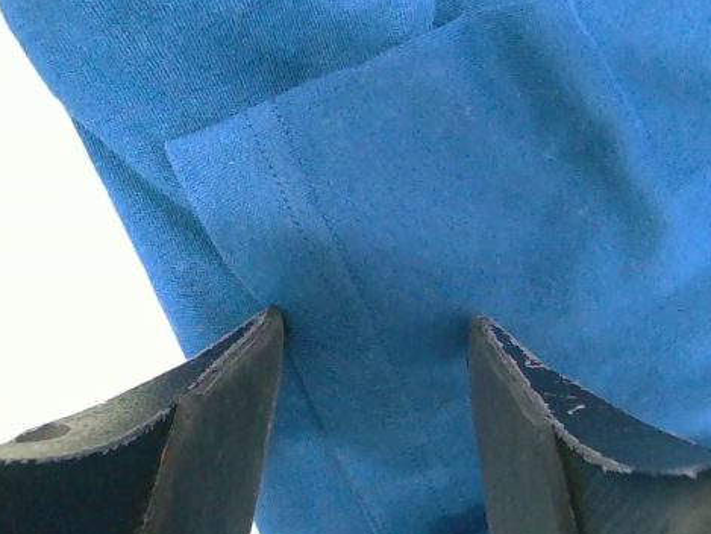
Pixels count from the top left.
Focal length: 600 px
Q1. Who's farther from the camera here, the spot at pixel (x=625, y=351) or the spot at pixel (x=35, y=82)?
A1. spot at pixel (x=625, y=351)

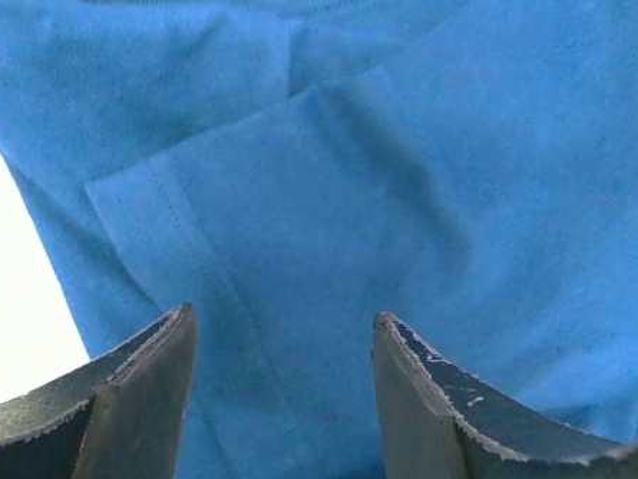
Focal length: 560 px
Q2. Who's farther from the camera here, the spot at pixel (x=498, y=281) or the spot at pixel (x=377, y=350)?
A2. spot at pixel (x=498, y=281)

